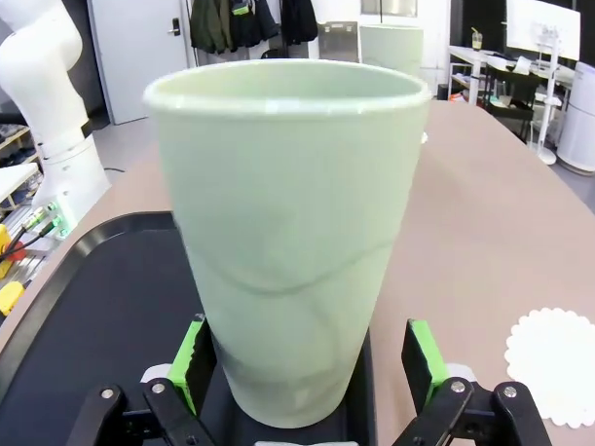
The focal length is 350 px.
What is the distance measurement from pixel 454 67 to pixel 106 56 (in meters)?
3.670

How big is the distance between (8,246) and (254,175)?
66.4 cm

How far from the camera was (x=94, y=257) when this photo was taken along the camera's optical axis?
0.968 ft

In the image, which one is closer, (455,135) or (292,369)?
(292,369)

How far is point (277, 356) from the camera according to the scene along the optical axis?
0.372 ft

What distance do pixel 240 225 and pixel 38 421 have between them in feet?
0.695

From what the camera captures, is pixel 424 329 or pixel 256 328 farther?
pixel 424 329

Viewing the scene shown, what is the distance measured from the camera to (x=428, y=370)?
10.5cm

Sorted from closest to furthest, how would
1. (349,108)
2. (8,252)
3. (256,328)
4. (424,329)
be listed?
(349,108) → (256,328) → (424,329) → (8,252)

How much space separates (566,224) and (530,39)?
2.569 m

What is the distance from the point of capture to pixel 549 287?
22.7 centimetres

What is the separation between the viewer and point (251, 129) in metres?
0.064

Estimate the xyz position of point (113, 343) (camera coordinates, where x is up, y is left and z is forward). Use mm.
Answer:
(-83, 128, 213)

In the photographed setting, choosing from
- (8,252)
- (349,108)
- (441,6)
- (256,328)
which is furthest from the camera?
(441,6)

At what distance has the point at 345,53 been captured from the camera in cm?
349.6

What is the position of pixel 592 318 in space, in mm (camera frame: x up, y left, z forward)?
(-71, -224, 193)

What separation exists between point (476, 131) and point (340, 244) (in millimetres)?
518

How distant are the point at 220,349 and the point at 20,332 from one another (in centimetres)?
20.5

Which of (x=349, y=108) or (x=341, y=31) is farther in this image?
(x=341, y=31)

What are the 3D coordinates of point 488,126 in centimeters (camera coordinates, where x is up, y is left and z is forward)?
(16.4, -31.9, 51.9)

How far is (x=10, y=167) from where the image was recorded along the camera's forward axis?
812 millimetres

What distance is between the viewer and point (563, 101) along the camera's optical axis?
222.7 centimetres

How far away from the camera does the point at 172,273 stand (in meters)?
0.271
